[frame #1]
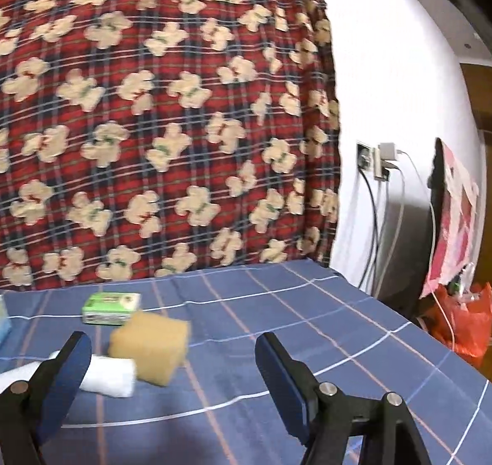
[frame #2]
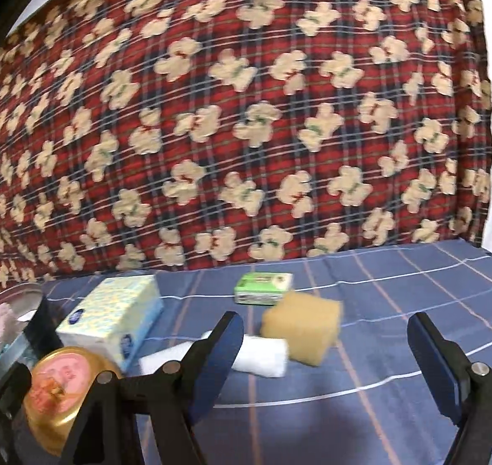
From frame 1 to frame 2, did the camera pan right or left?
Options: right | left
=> left
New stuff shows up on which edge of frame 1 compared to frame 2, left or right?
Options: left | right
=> right
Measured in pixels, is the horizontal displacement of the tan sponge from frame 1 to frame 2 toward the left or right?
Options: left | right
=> right
